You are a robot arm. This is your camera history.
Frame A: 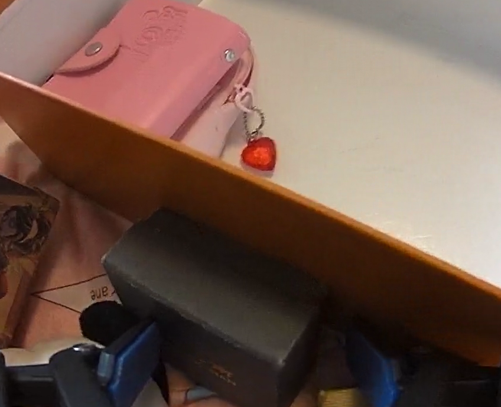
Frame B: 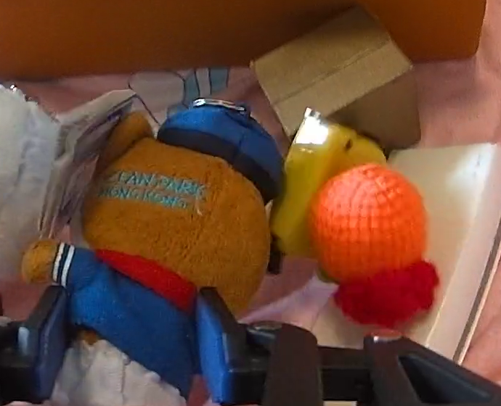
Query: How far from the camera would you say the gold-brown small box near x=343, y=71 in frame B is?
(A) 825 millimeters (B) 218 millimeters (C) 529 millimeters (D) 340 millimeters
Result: (B) 218 millimeters
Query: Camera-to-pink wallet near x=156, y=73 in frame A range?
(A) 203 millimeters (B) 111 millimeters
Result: (A) 203 millimeters
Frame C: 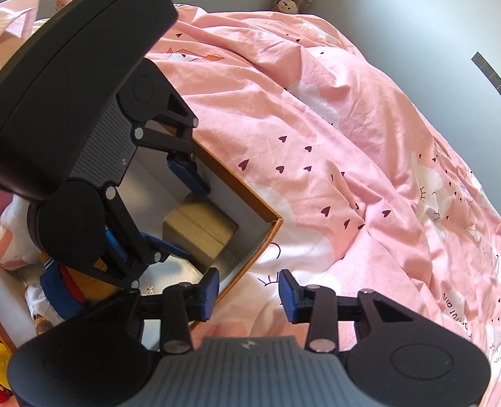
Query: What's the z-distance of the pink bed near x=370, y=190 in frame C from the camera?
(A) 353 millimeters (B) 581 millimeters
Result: (A) 353 millimeters
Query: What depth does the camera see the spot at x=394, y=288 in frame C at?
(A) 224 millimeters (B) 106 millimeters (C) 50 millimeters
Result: (A) 224 millimeters
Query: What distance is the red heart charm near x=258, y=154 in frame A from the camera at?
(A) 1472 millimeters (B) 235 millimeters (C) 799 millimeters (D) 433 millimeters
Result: (B) 235 millimeters
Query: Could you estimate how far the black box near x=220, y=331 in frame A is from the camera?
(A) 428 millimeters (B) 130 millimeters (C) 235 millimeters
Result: (B) 130 millimeters
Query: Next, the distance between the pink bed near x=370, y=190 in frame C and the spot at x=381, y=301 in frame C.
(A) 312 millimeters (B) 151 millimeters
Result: (A) 312 millimeters
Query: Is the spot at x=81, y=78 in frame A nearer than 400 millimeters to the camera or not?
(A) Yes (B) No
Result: (A) Yes
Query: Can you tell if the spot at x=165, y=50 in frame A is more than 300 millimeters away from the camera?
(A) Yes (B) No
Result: (B) No
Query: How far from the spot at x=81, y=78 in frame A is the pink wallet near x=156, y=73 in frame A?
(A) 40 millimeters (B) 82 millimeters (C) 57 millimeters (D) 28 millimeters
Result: (A) 40 millimeters
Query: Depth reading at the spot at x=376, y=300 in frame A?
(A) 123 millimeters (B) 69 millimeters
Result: (A) 123 millimeters
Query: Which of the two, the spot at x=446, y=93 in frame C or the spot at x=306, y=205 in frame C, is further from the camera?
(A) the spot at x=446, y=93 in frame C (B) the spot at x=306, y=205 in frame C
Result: (A) the spot at x=446, y=93 in frame C
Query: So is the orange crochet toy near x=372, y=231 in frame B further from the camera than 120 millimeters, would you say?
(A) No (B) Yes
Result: (B) Yes
